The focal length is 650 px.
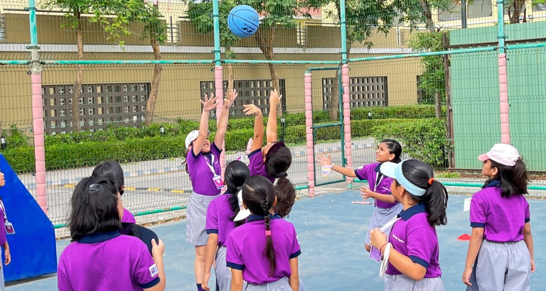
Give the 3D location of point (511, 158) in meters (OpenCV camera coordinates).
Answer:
(1.61, 0.09, 4.39)

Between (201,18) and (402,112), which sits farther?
(402,112)

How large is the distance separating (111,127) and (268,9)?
177 inches

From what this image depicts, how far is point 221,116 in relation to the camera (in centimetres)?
609

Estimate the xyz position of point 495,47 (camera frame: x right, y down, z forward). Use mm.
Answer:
(3376, -1479, 9844)

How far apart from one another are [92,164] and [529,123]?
8713 millimetres

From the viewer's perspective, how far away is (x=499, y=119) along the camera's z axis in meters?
12.3

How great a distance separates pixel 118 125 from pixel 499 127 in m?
7.27

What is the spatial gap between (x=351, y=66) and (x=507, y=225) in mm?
9491

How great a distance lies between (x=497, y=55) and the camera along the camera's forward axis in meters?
12.6

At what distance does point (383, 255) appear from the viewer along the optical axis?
3453 mm

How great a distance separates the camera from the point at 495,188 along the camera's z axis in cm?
446

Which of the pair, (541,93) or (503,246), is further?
(541,93)

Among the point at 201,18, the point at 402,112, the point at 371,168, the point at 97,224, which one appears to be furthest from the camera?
the point at 402,112

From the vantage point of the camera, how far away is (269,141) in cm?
593

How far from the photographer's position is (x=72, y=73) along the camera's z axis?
17906mm

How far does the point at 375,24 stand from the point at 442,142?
2787 mm

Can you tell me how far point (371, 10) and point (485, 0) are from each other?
7.87ft

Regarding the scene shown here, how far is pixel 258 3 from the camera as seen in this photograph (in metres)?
16.9

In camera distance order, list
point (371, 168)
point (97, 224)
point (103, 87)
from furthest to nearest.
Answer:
point (103, 87), point (371, 168), point (97, 224)

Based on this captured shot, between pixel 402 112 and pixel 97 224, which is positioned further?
pixel 402 112

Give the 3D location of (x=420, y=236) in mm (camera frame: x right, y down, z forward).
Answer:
(789, 488, 3473)

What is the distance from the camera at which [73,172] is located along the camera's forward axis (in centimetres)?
1498
